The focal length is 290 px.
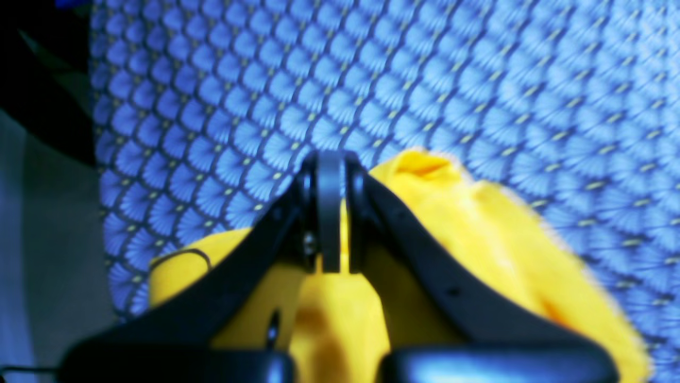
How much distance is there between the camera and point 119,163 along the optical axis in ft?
0.768

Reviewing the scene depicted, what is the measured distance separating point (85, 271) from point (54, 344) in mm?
257

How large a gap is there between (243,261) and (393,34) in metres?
0.227

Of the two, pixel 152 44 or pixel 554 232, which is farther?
pixel 152 44

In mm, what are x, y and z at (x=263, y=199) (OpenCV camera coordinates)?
(-56, 5, 211)

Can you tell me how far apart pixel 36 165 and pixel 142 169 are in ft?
4.912

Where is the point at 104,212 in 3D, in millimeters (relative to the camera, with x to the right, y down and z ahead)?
(-180, 16, 220)

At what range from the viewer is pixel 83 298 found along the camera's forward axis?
1.025 m

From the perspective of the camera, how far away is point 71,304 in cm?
102.5

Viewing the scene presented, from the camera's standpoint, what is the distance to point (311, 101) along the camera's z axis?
22.7cm

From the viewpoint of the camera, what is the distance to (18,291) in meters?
1.060

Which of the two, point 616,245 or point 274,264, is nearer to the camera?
point 274,264

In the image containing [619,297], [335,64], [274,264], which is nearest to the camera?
[274,264]

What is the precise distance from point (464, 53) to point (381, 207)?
188 mm

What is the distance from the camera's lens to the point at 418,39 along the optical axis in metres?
0.227

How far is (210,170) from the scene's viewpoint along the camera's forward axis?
8.79 inches

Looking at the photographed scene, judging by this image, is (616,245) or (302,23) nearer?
(616,245)

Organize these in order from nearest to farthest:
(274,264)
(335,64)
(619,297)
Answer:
(274,264) → (619,297) → (335,64)

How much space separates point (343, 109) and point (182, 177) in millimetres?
135

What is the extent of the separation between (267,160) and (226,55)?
11.1 centimetres

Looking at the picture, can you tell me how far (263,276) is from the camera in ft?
0.206

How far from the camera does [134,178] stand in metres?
0.228

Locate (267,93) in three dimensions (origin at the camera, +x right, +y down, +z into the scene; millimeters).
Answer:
(-60, -80, 236)
